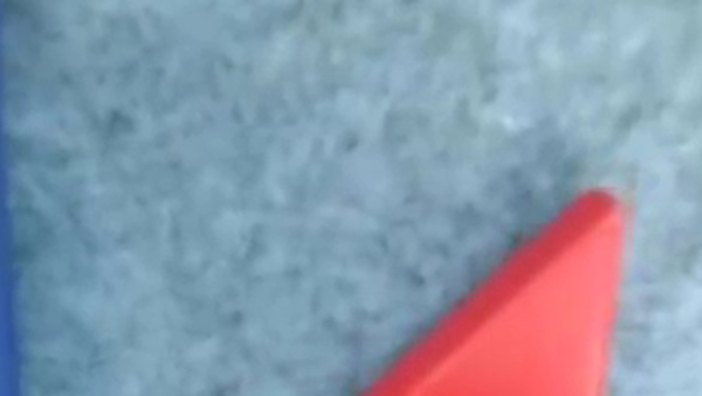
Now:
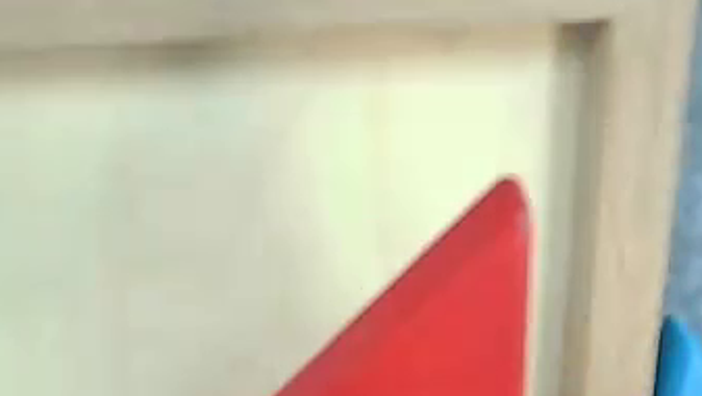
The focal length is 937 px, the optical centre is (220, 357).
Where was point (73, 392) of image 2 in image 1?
out of view
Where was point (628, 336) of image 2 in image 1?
out of view
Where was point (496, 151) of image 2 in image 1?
out of view
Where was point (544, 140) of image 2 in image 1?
out of view
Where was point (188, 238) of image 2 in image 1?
out of view
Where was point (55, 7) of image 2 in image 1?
out of view
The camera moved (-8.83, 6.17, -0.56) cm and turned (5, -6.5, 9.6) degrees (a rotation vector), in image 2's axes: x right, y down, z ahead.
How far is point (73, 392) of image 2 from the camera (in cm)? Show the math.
In image 1: out of view, so can't triangulate
Estimated depth ≈ 13.6 cm
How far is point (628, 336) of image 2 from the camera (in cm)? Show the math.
In image 1: out of view, so can't triangulate
Estimated depth ≈ 12.2 cm
